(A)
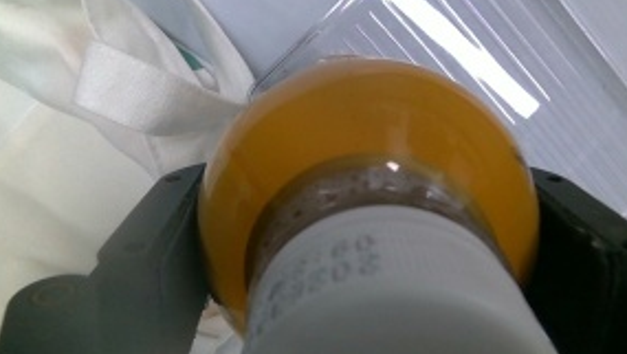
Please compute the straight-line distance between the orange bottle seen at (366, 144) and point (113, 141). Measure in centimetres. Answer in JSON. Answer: {"answer_cm": 17.2}
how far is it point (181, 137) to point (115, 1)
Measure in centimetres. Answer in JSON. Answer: {"answer_cm": 6.6}
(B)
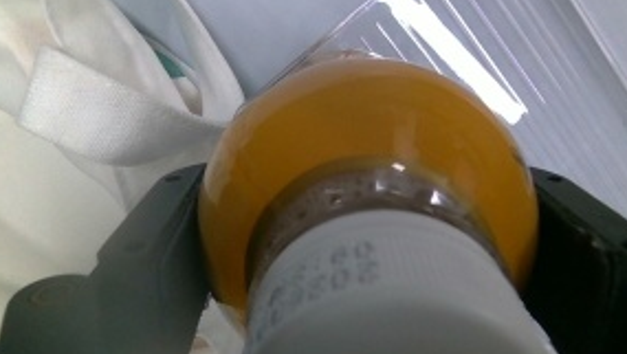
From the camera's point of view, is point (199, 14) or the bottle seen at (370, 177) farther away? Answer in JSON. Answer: {"answer": "point (199, 14)"}
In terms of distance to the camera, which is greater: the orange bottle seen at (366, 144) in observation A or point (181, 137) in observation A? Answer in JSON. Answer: {"answer": "point (181, 137) in observation A"}
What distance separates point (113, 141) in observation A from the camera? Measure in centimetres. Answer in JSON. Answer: {"answer_cm": 21.5}
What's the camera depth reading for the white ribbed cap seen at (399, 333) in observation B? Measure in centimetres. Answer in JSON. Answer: {"answer_cm": 5.1}
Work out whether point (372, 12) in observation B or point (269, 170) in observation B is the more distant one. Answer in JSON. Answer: {"answer": "point (372, 12) in observation B"}
